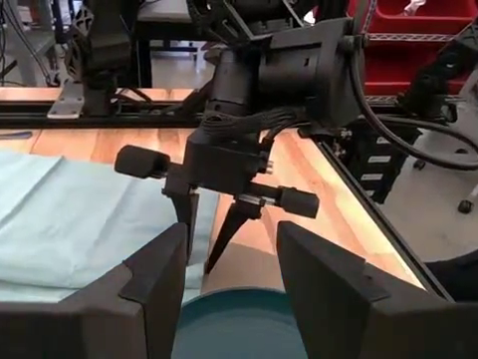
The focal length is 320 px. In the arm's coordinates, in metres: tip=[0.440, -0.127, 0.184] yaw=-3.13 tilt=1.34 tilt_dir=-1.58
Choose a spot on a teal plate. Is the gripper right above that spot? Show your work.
Teal plate: pixel (237, 323)
Spot straight below the gripper: below the picture
Offset right in the picture ≈ 0.027 m
Offset up in the picture ≈ 0.078 m
Picture right, in the arm's axes = (cos(yaw), sin(yaw)) = (cos(-3.13), sin(-3.13)) = (-1.000, -0.012)
Picture up, in the arm's axes = (-sin(yaw), cos(yaw)) = (0.012, -1.000)
Move = offset right × picture right + offset up × picture up = 0.027 × (-1.000, -0.012) + 0.078 × (0.012, -1.000) = (-0.026, -0.078) m
New position = tip + move = (0.440, -0.127) + (-0.026, -0.078) = (0.414, -0.205) m
Length of the move = √((-0.026)² + (-0.078)²) = 0.082 m
Lined up (within 0.02 m)? 0.082 ≥ 0.02, so no
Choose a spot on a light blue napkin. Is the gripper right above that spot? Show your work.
Light blue napkin: pixel (12, 224)
Spot straight below the gripper: below the picture
Offset right in the picture ≈ -0.215 m
Offset up in the picture ≈ 0.194 m
Picture right, in the arm's axes = (cos(yaw), sin(yaw)) = (cos(-3.13), sin(-3.13)) = (-1.000, -0.012)
Picture up, in the arm's axes = (-sin(yaw), cos(yaw)) = (0.012, -1.000)
Move = offset right × picture right + offset up × picture up = -0.215 × (-1.000, -0.012) + 0.194 × (0.012, -1.000) = (0.217, -0.191) m
New position = tip + move = (0.440, -0.127) + (0.217, -0.191) = (0.657, -0.318) m
Length of the move = √(0.217² + (-0.191)²) = 0.289 m
Lined up (within 0.02 m)? 0.289 ≥ 0.02, so no
